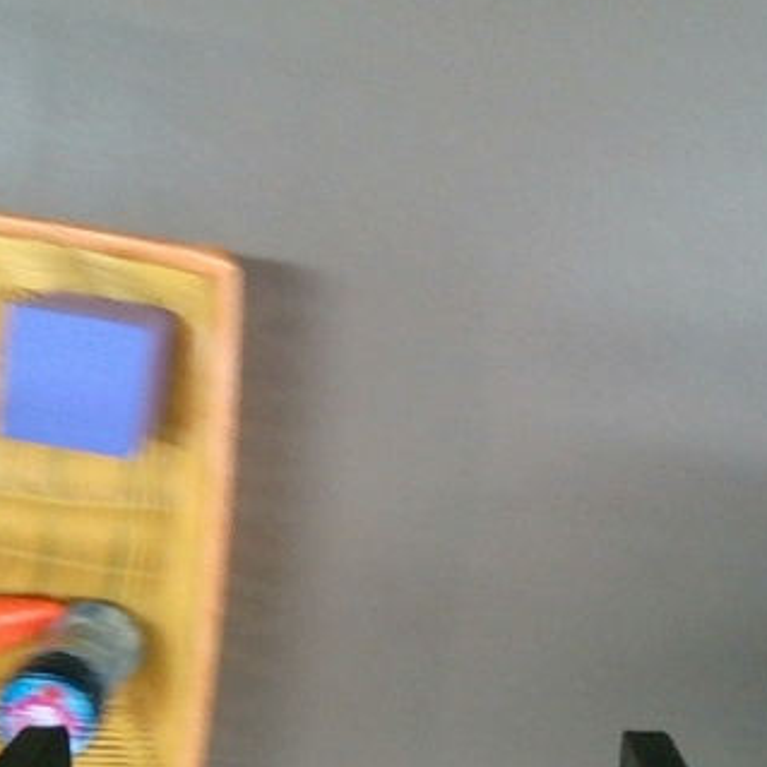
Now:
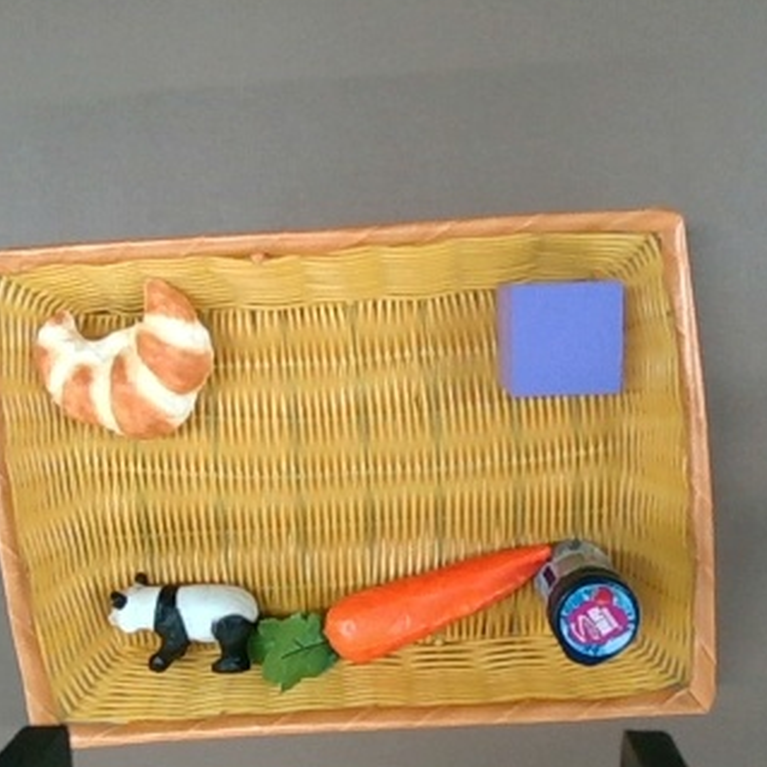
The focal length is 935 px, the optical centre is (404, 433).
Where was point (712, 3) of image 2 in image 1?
[379, 4]
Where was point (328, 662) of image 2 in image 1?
out of view
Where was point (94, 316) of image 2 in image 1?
out of view
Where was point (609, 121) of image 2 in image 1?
[229, 120]
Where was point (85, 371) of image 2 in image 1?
out of view
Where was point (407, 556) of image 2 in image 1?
out of view
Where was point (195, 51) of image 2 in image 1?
out of view
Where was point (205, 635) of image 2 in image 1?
out of view
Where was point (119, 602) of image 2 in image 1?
out of view
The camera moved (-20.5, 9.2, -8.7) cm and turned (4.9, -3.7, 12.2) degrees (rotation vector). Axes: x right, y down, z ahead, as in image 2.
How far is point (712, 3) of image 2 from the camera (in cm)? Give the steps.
In image 1: (379, 4)
Lens distortion: small
Without the rotation = (379, 4) rotated by (-4.9, 3.7, -12.2) degrees = (360, 106)
Parallax in x = 360 − 712 = -352 px
Pixels from centre = 360 − 404 = -44 px
Depth = (focal length × move right − pixels from centre × move ahead) / parallax = (935 × (-20.5) − (-44) × (-8.7)) / (-352) = (-19167.5 − 382.8) / (-352) = -19550.3 / (-352) = 55.5 cm
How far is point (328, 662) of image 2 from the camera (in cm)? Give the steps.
In image 1: out of view, so can't triangulate
Depth ≈ 56.2 cm
